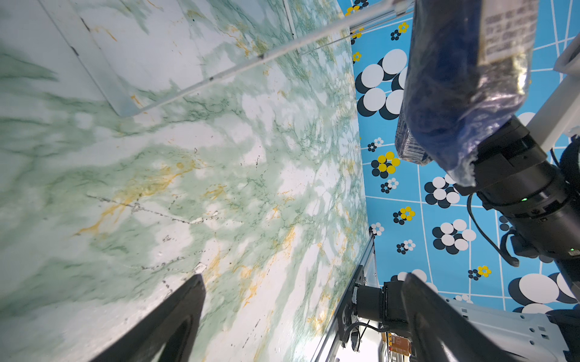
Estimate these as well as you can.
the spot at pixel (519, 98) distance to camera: 8.2 cm
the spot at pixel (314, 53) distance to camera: 40.4 cm
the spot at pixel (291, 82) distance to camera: 31.4 cm
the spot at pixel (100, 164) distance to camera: 11.4 cm
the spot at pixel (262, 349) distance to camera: 21.3 cm
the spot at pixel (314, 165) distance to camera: 36.6 cm
